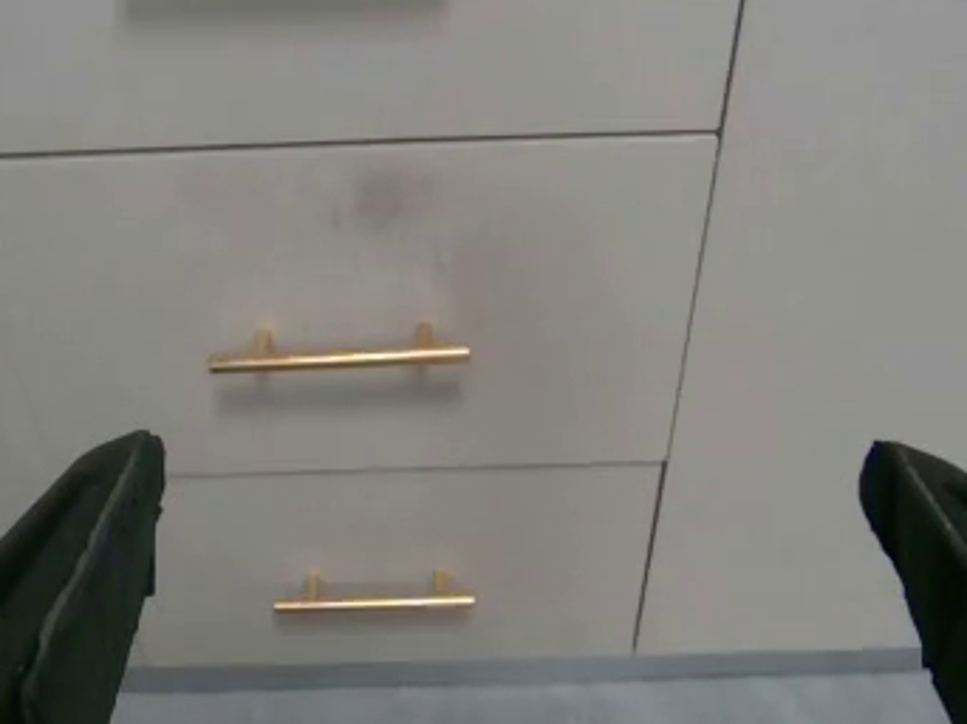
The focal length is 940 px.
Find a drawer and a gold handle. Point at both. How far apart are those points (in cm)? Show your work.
Drawer: pixel (516, 244), depth: about 52.2 cm
Gold handle: pixel (428, 352), depth: about 54.4 cm
Difference in the image plane: about 7.5 cm
Depth difference = 54.4 - 52.2 = 2.2 cm
Straight-line distance = sqrt(difference in the image plane^2 + depth difference^2) = sqrt(7.5^2 + 2.2^2) = 7.8 cm
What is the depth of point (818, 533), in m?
0.70
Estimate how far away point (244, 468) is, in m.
0.63
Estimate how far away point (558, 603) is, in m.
0.75
